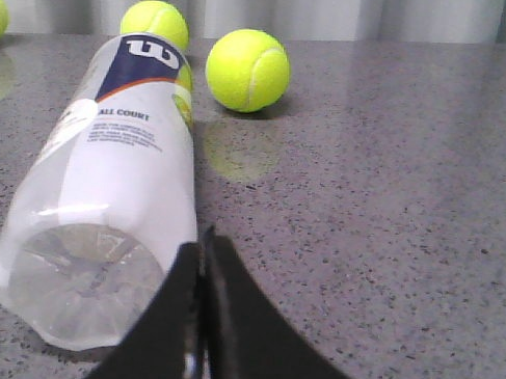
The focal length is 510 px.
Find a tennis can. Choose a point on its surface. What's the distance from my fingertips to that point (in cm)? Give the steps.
Where the fingertips would meet: at (209, 277), depth ≈ 11.7 cm
Tennis can: at (108, 182), depth ≈ 18.3 cm
Forward = object depth − fingertip depth = 18.3 − 11.7 = 6.6 cm
Right of the fingertips ≈ -3.4 cm
Down from the fingertips ≈ -1.6 cm
Straight-line distance = √(forward² + right² + down²) = √(6.6² + (-3.4)² + (-1.6)²) = 7.6 cm
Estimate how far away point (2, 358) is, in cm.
19.7
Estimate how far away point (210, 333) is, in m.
0.091
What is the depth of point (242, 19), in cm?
63.7
